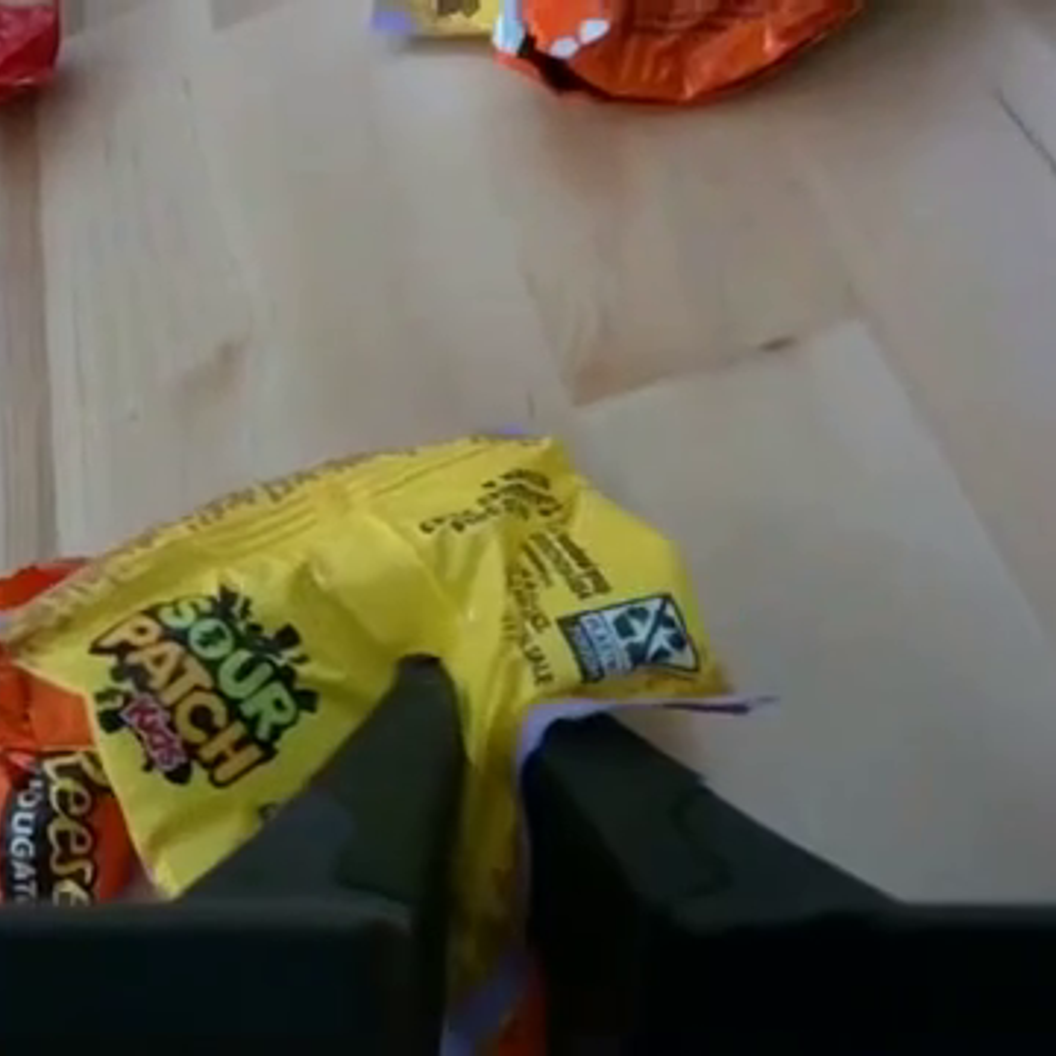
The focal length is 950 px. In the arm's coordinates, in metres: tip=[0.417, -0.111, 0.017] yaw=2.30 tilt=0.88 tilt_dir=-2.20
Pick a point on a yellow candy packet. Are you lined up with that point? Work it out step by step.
Yellow candy packet: pixel (362, 623)
Going straight down, the gripper lands at: (477, 703)
Error right in the picture ≈ -0.010 m
Error up in the picture ≈ 0.006 m
Picture right, in the arm's axes = (cos(yaw), sin(yaw)) = (cos(2.30), sin(2.30)) = (-0.666, 0.746)
Picture up, in the arm's axes = (-sin(yaw), cos(yaw)) = (-0.746, -0.666)
Move = error right · picture right + error up · picture up = -0.010 · (-0.666, 0.746) + 0.006 · (-0.746, -0.666) = (0.002, -0.011) m
Target = tip + move = (0.417, -0.111) + (0.002, -0.011) = (0.419, -0.122) m
Length of the move = √(0.002² + (-0.011)²) = 0.011 m
Lined up (within 0.02 m)? 0.011 < 0.02, so yes
